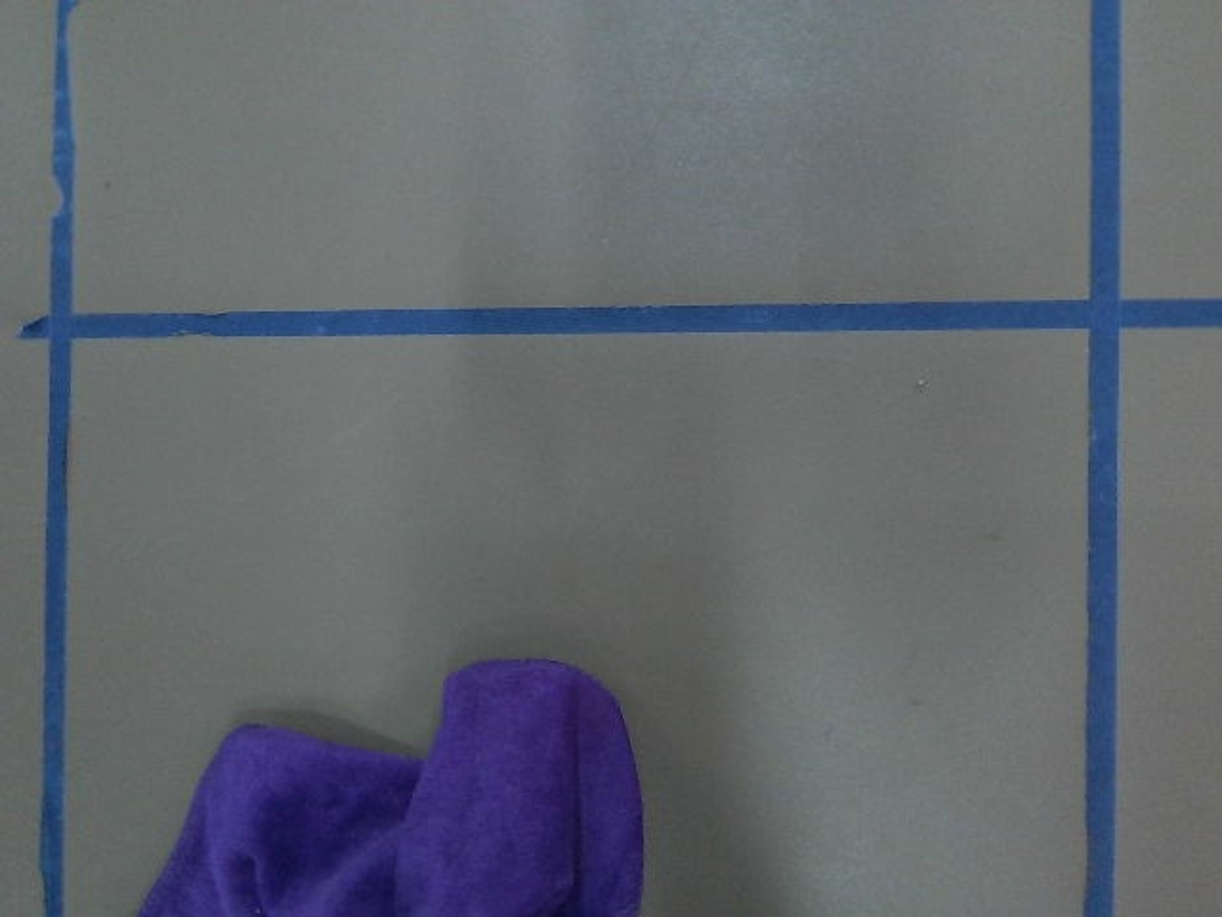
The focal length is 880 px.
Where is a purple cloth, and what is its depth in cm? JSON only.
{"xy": [516, 822], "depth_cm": 27.6}
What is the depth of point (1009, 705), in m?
0.31
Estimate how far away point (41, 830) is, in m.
0.36
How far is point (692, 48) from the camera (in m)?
0.32
